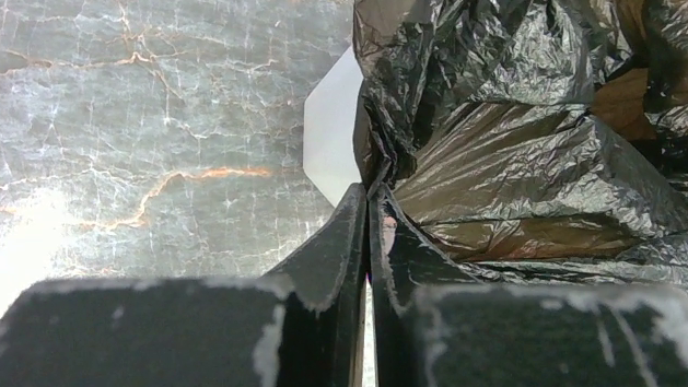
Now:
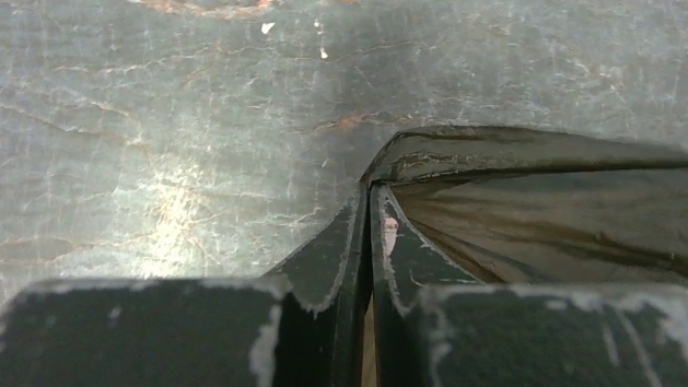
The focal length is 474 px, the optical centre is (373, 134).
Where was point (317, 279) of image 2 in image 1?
on the gripper
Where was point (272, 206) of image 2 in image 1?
[232, 53]
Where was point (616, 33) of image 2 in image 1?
out of view
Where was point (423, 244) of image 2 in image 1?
on the gripper
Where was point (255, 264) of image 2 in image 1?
[215, 102]
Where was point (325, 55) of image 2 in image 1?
out of view
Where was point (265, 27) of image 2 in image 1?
out of view
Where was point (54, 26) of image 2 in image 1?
out of view
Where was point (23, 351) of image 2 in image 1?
on the gripper
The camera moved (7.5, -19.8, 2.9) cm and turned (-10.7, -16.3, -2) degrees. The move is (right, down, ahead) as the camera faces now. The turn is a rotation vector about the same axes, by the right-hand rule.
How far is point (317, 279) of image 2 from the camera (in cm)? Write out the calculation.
In image 1: it moves with the camera, so can't triangulate
Depth by eye ~ 7.7 cm
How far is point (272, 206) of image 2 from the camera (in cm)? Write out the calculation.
In image 1: (232, 53)
Lens distortion: small
Without the rotation = (232, 53) rotated by (10.7, 16.3, 2) degrees = (372, -40)
Parallax in y = -40 - 206 = -246 px
Pixels from centre = -40 - 134 = -174 px
Depth = (focal length * move down - pixels from centre * move ahead) / parallax = (474 * (-19.8) - (-174) * 2.9) / (-246) = (-9385.2 - (-504.6)) / (-246) = -8880.6 / (-246) = 36.1 cm
